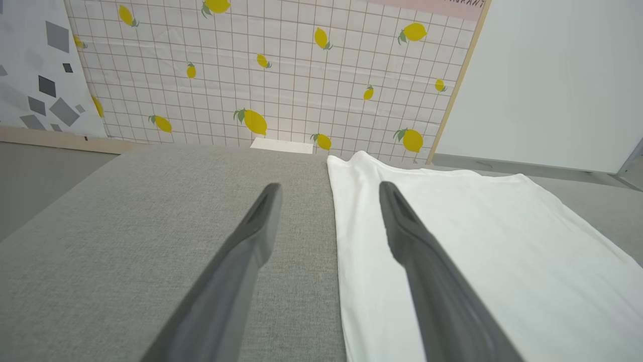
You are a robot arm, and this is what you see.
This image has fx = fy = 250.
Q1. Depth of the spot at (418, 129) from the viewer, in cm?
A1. 91.3 cm

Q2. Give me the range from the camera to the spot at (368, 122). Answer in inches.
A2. 35.6 in

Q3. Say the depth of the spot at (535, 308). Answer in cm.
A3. 20.7 cm

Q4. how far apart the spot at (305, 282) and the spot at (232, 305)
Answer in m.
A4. 0.159 m

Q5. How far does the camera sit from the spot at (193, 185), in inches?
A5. 12.5 in

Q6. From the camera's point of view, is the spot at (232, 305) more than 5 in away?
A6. No

